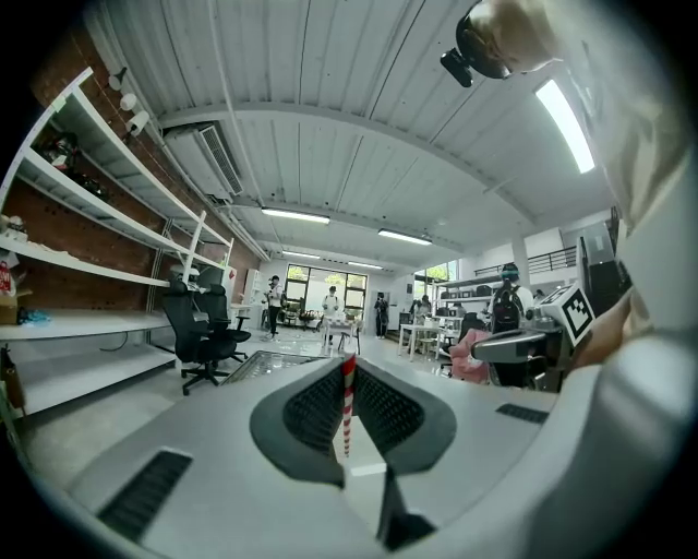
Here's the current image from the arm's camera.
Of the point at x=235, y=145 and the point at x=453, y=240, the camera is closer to the point at x=235, y=145.
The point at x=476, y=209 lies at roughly 2.33 m from the camera.
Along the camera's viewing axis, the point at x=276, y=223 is 3.79 m out.
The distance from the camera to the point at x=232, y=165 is 1.90 m.
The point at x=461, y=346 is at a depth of 2.05 m.
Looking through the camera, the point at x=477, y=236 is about 3.17 m away.
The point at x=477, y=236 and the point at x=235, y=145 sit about 4.81 m from each other.
